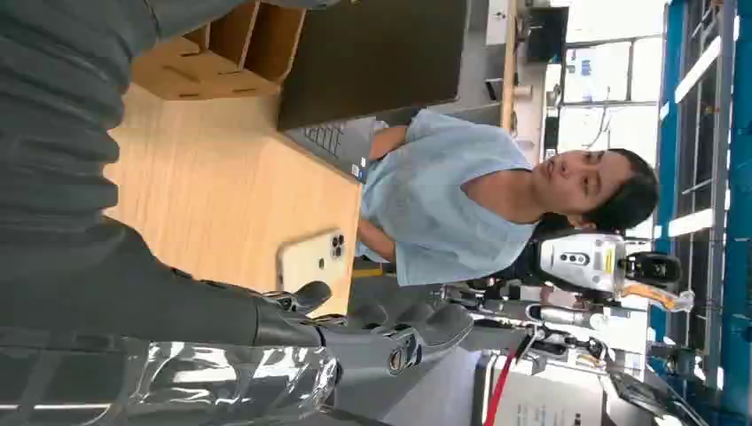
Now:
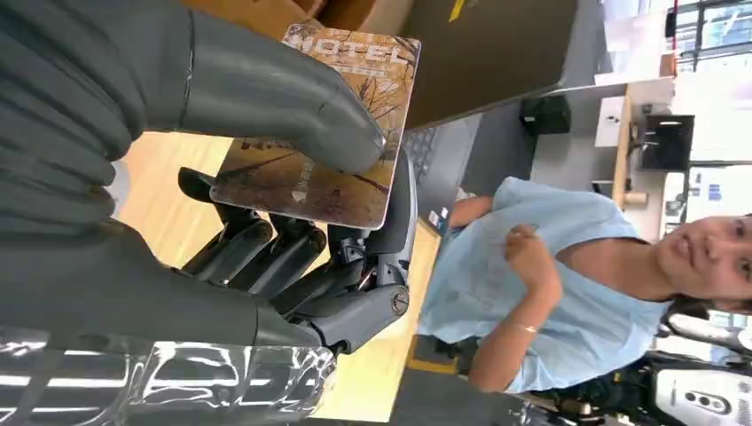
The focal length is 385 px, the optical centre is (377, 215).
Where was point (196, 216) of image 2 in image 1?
[160, 247]
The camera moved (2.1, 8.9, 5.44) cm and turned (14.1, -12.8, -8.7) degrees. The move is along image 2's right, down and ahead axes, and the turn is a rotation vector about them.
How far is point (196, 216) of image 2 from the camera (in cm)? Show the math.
Match in image 1: (160, 247)
Lens distortion: small
With the camera's turn undone = (160, 247) rotated by (-14.1, 12.8, 8.7) degrees = (247, 313)
Shift in y = 313 - 216 = 97 px
Pixels from centre = 313 - 215 = 98 px
Depth = (focal length × move down - pixels from centre × move ahead) / shift = (385 × 8.9 - 98 × 5.44) / 97 = (3426.5 - 533.12) / 97 = 2893.38 / 97 = 29.8 cm
